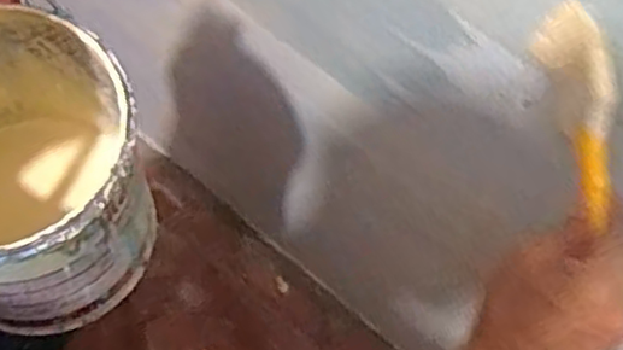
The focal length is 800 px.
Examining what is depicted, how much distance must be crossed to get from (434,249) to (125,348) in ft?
1.584

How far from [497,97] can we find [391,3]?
12.0 cm

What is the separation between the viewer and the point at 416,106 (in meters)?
0.799

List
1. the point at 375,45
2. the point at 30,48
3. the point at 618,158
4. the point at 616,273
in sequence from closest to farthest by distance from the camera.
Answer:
the point at 616,273 → the point at 30,48 → the point at 618,158 → the point at 375,45

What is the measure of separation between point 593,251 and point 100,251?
31.0cm

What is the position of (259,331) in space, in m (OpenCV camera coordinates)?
(-0.079, 0.235, 1.212)

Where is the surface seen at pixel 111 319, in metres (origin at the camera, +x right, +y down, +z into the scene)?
(-0.305, 0.220, 1.210)

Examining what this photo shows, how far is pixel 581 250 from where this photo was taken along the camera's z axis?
50.4 cm

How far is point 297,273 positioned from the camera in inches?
48.40

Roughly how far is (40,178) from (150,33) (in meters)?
0.393

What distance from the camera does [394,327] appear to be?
47.09 inches

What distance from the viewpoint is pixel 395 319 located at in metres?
1.198

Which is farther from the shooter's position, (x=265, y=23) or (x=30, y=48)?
(x=265, y=23)

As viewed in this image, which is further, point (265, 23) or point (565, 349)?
point (265, 23)

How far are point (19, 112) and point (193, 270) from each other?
25.30 inches

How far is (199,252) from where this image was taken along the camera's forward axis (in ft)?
4.054

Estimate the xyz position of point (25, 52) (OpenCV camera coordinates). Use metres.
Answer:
(-0.202, -0.086, 0.554)

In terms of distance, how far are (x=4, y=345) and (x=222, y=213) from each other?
46.6 cm

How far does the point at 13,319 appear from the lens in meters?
0.562

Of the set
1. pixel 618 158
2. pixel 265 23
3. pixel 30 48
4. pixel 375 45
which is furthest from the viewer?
pixel 265 23

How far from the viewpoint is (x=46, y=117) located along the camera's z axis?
0.636 metres

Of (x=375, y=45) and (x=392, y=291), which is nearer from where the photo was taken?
(x=375, y=45)

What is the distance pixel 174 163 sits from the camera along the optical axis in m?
1.221
